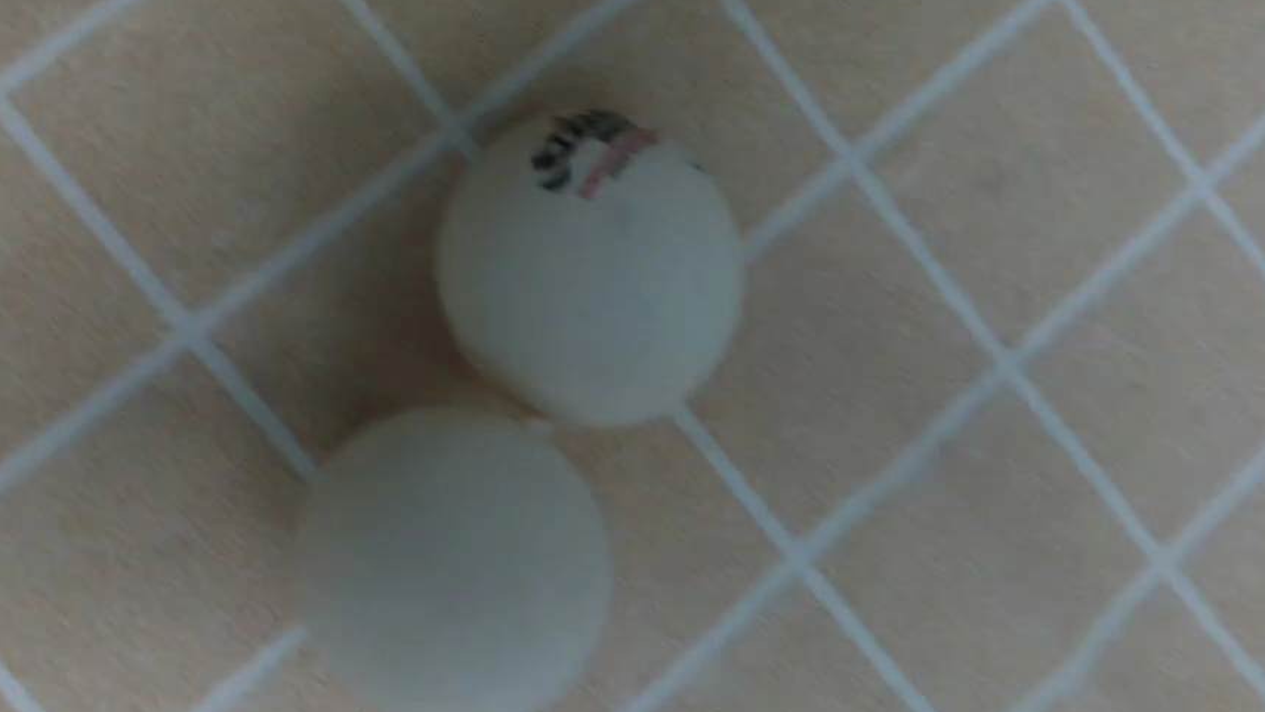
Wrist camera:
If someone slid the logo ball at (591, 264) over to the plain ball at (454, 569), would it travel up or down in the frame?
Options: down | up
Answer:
down
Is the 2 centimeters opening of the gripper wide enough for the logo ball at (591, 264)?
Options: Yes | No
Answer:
No
